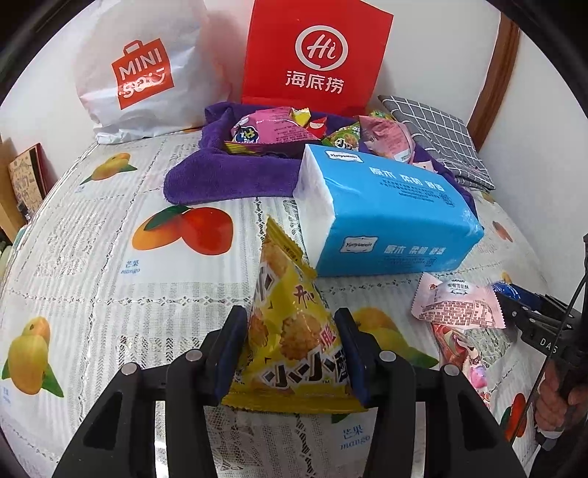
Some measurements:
Query: Is the spot at pixel <348, 419> less than 5.2 centimeters away from where the picture was taken?
Result: No.
Query: Is the spot at pixel <321, 63> located more distant from the camera compared to the spot at pixel <436, 116>?
Result: No.
Query: Tell me how far into the scene the spot at pixel <447, 283> sits, measured from the camera.
Result: 14.5 centimeters.
Query: How far does the spot at pixel <359, 102> lie from the point of view of this shot?
Result: 31.8 centimeters.
Query: please estimate depth for the spot at pixel <159, 220>
Result: 16.0 centimeters.
Query: Quick one: depth of the spot at pixel <380, 281>?
Result: 15.8 centimeters.
Query: If you measured straight from the spot at pixel <380, 281> to the spot at pixel <447, 283> with a ruler, what would you get?
Result: 5.7 centimeters.
Query: The spot at pixel <321, 63> to the spot at pixel <436, 116>, how far?
Result: 35.4 centimeters.
